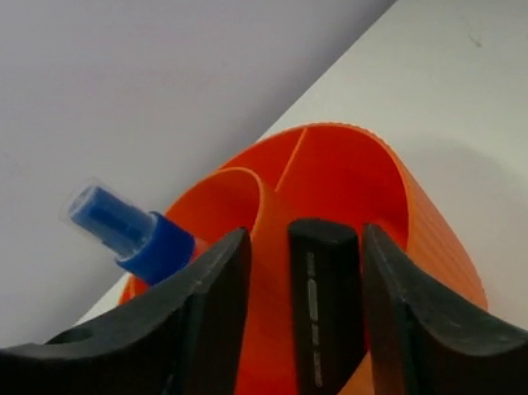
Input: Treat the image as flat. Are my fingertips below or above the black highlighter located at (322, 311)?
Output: The fingertips appear above the black highlighter located at (322, 311) in the image.
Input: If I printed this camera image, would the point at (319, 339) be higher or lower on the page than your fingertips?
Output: The point at (319, 339) is lower in the camera image.
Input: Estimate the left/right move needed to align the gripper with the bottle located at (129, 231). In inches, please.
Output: Roughly 2.2 in left.
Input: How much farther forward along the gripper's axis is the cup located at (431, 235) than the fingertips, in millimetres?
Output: That'd be 9 mm.
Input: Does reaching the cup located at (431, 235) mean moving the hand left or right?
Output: Right, judging by the image.
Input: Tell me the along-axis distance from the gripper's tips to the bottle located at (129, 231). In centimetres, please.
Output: 0.9 cm along the approach axis.
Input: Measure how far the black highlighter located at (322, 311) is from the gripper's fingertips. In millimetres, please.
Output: 21 mm, roughly.
